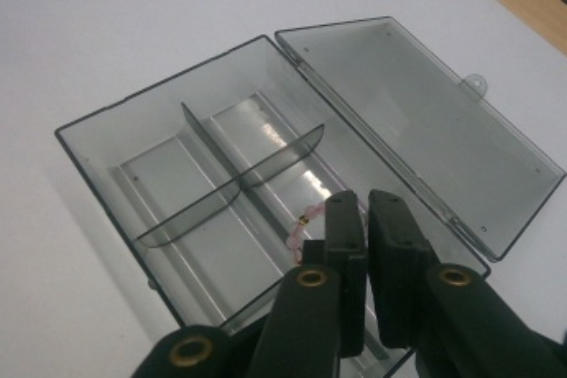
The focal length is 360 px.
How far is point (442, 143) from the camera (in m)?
0.248
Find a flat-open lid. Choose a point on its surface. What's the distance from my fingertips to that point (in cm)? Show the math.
Where the fingertips would meet: at (351, 217), depth ~ 11.2 cm
Flat-open lid: at (477, 171), depth ~ 24.2 cm
Ahead = object depth - fingertip depth = 24.2 - 11.2 = 13.0 cm
Right of the fingertips ~ 9.6 cm
Down from the fingertips ~ -2.4 cm
Distance = sqrt(ahead**2 + right**2 + down**2) = sqrt(13.0**2 + 9.6**2 + (-2.4)**2) = 16.3 cm
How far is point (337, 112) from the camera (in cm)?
19.7
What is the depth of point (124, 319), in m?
0.179
